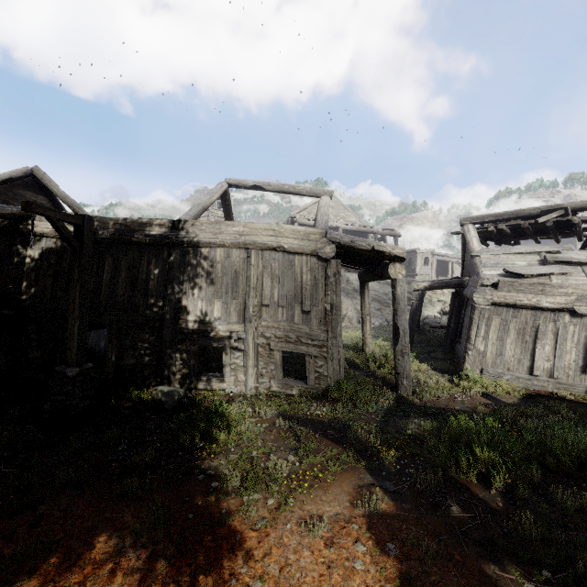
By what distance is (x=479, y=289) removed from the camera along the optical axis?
378 inches

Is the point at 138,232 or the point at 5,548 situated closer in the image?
the point at 5,548

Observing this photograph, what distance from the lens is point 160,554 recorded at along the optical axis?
3.38 meters

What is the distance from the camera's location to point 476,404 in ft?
25.5

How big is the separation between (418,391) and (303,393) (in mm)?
3464

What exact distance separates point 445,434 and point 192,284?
291 inches

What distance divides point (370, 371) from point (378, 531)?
7.16m

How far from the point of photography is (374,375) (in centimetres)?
1040

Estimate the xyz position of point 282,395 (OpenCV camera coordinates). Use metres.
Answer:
(-0.32, 2.84, 8.16)

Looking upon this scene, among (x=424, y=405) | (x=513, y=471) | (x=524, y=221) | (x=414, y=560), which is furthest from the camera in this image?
(x=524, y=221)

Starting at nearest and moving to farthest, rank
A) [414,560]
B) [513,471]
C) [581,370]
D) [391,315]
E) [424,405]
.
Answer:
1. [414,560]
2. [513,471]
3. [424,405]
4. [581,370]
5. [391,315]

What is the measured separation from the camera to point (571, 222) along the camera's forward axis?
1140 cm

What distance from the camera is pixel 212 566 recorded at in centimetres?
320

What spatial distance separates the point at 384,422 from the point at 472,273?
8487 mm

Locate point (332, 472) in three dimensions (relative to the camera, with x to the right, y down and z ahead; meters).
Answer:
(0.65, 2.98, 4.87)

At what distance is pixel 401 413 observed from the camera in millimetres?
7199

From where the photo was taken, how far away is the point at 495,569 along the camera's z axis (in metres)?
3.21

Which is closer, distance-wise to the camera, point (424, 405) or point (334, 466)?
point (334, 466)

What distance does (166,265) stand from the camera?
8.87 meters

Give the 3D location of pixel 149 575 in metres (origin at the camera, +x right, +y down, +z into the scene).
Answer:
(-1.51, 2.98, 3.10)

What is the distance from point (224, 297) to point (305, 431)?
4.45m

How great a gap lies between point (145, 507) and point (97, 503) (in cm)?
71

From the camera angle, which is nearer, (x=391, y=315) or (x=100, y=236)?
(x=100, y=236)
